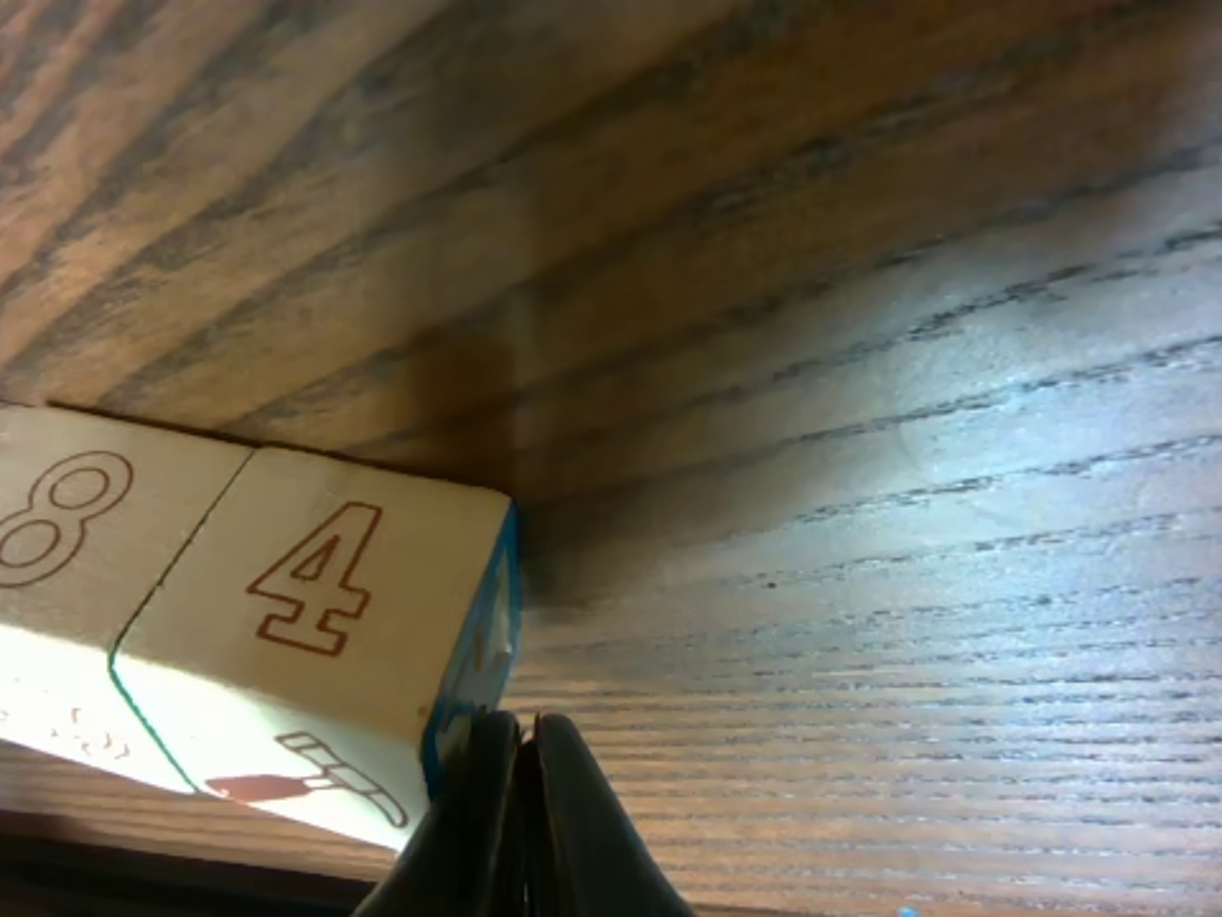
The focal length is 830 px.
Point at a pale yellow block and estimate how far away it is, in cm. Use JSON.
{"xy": [288, 645], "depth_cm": 7.7}
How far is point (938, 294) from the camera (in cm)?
6.1
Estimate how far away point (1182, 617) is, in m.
0.08
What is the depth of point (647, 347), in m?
0.07
